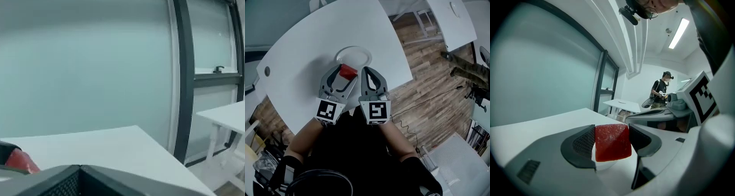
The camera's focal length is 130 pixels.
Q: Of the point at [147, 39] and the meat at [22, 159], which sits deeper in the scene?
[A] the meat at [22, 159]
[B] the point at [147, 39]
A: B
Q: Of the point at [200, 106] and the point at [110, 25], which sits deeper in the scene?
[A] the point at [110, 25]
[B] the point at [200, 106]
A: B
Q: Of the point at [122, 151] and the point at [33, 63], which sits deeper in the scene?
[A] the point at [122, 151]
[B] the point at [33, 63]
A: B
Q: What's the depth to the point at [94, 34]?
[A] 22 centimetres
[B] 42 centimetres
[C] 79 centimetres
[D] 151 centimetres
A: C
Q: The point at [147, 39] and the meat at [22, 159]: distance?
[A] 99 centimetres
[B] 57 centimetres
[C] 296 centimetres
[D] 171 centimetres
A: A
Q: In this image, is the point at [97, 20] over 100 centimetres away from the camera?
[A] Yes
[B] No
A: B
